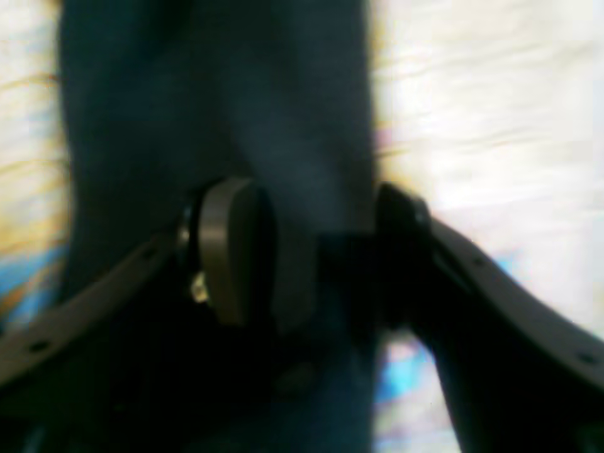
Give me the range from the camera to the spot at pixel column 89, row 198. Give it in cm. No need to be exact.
11 cm
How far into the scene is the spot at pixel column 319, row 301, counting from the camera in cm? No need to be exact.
11 cm
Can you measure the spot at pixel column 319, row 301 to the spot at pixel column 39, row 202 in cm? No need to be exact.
10 cm
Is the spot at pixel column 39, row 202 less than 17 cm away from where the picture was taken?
yes
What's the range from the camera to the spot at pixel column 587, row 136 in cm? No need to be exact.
11 cm
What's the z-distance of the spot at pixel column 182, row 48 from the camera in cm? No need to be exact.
11 cm
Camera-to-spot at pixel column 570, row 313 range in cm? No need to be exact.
12 cm
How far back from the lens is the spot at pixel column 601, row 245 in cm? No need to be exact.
11 cm
